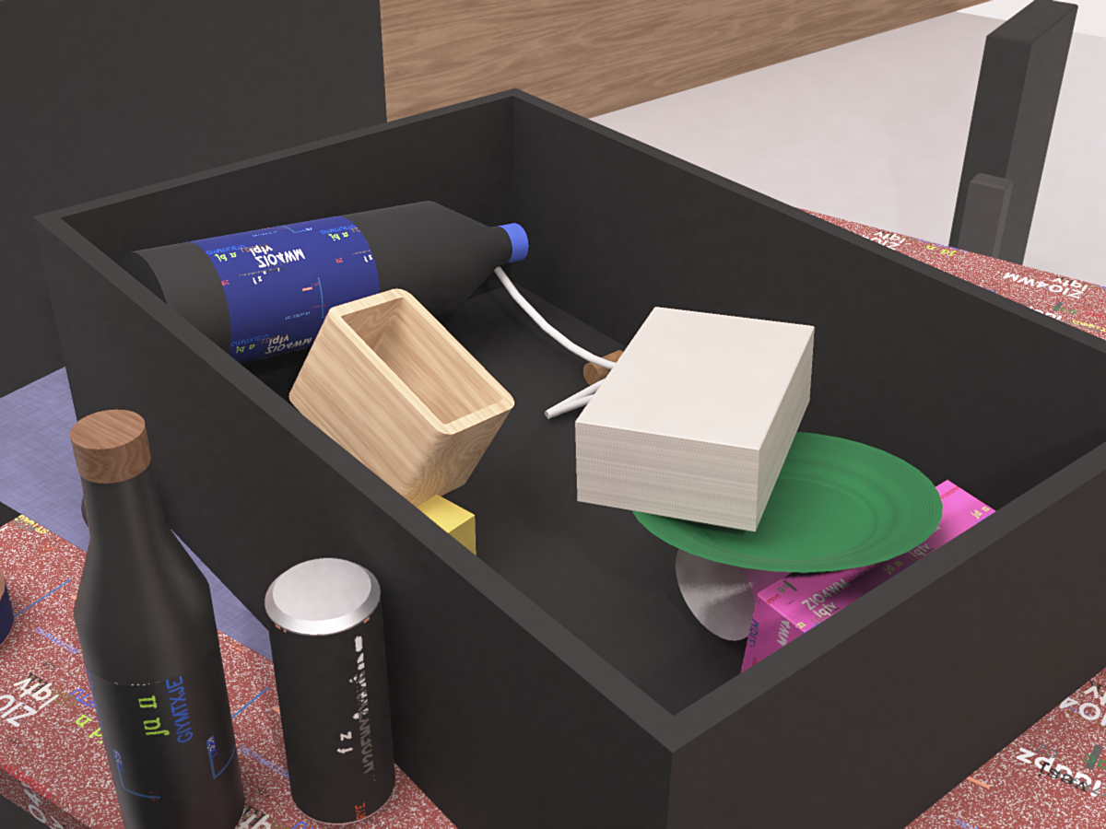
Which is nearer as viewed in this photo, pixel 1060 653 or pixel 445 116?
pixel 1060 653

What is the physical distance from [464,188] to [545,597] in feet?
1.321

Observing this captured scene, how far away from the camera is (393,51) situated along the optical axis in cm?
349.2

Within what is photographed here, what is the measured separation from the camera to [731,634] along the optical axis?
2.504ft

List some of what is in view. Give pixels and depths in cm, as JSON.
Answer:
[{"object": "can", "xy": [332, 689], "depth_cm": 62.6}]

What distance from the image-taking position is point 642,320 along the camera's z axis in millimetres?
1051

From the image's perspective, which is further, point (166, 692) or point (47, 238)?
point (47, 238)

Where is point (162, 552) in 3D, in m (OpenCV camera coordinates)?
(-0.169, 0.060, 0.588)

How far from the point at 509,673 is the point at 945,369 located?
0.392 m

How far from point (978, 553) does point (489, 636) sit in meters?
0.217

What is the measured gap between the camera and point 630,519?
0.888 m

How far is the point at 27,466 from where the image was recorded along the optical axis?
0.940m

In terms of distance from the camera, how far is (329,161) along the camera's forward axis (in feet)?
3.270

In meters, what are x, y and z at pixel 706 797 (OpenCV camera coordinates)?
(0.060, 0.149, 0.527)

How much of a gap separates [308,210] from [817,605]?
52.1 centimetres

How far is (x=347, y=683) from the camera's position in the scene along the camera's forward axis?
62.7 centimetres

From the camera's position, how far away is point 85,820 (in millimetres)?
682

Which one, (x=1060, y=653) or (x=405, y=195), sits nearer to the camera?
(x=1060, y=653)
